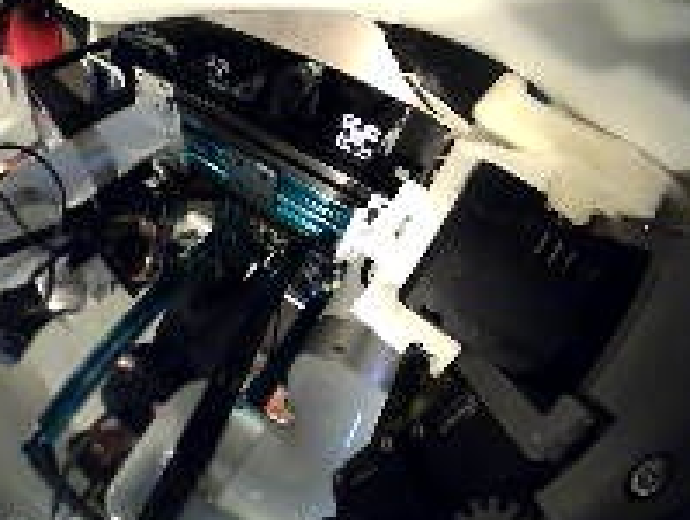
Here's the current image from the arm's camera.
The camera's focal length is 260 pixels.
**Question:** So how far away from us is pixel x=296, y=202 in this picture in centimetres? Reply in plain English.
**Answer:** It's roughly 36.7 centimetres from the lens.

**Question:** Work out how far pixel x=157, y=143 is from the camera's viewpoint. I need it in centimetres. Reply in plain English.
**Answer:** 34.9 centimetres.

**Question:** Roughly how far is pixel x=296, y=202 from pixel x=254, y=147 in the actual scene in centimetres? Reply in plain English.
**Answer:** About 9.8 centimetres.

